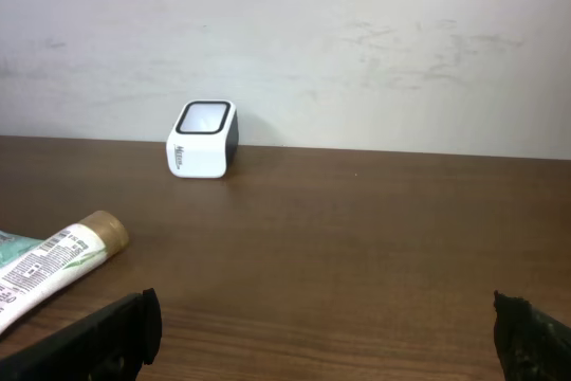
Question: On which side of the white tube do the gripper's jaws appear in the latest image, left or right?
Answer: Right

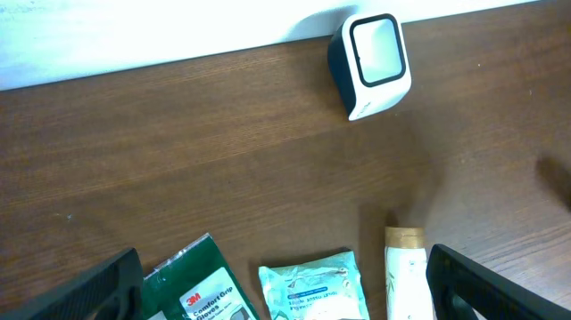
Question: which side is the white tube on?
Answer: Right

